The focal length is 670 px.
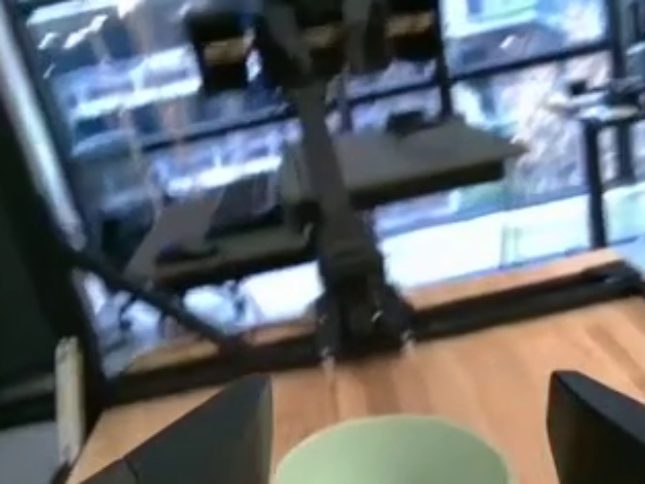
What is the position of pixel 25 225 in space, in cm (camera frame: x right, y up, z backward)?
(-35.2, 1.8, -81.3)

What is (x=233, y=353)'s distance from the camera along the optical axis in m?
0.893

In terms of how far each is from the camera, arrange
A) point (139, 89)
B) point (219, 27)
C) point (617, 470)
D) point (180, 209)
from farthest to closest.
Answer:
point (139, 89) > point (180, 209) > point (219, 27) > point (617, 470)

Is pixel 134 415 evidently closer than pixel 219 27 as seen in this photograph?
No

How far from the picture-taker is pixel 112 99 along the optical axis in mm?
3780

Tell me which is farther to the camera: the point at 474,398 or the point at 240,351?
the point at 240,351

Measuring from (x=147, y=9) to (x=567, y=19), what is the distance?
90.04 inches

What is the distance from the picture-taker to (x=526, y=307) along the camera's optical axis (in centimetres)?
88.8

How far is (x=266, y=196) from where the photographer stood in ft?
4.981

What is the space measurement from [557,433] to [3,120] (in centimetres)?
80.2

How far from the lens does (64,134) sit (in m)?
3.830

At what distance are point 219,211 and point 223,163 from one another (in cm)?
238.8

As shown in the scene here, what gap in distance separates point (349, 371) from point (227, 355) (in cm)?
16.7

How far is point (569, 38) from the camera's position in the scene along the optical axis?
3.777 m

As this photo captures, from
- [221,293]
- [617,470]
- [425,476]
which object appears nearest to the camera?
[617,470]

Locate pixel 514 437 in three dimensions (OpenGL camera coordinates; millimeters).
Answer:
(190, -194, -645)

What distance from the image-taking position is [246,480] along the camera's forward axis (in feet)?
0.282

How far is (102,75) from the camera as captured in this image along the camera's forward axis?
147.37 inches

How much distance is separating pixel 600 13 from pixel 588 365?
3543 mm

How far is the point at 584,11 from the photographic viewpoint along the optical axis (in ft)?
12.272

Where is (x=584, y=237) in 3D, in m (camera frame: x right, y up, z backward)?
(1.407, 0.020, -3.545)

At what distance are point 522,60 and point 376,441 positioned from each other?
371.0 centimetres

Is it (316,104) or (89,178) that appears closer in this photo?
(316,104)
